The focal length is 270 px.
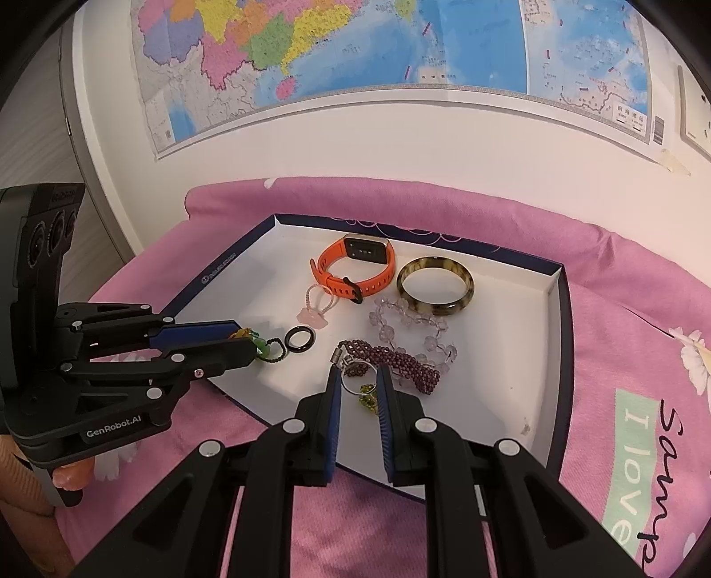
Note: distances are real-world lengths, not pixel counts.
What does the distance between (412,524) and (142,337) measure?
0.184 metres

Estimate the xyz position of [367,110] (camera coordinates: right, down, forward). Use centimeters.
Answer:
(1.1, -21.5, 24.3)

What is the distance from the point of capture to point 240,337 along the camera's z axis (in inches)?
5.69

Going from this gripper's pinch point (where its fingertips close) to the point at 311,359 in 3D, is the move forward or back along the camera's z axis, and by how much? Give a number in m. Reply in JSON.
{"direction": "forward", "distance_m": 0.053}

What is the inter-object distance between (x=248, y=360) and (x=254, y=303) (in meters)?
0.093

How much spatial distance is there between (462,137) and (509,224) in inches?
3.89

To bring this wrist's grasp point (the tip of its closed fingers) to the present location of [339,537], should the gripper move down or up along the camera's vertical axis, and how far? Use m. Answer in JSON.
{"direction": "down", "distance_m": 0.080}

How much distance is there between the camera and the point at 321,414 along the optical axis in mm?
87

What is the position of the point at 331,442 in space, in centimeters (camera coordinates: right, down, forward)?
(-0.8, 4.1, 7.6)

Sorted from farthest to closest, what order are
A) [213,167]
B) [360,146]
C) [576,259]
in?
[213,167] > [360,146] > [576,259]

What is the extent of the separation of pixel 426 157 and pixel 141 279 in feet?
1.368

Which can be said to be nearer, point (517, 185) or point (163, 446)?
point (163, 446)

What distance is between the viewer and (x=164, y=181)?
543 mm

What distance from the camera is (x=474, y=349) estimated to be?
16.8cm

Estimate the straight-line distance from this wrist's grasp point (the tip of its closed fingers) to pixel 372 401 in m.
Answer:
0.031

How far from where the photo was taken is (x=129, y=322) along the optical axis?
11.9cm

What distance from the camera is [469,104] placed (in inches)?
7.45

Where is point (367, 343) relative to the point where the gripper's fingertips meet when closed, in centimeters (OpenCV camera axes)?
(0.5, -1.4, 3.9)

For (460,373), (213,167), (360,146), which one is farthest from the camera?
(213,167)

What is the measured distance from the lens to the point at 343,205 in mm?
318

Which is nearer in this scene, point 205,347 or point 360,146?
point 205,347

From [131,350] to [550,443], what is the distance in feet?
0.804

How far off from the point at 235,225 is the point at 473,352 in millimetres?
378

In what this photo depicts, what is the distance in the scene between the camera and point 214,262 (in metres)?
0.239

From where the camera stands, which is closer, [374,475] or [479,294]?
[374,475]

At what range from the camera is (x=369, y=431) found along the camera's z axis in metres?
0.143

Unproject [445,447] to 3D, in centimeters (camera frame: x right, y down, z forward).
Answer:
(2.5, 4.0, 6.8)
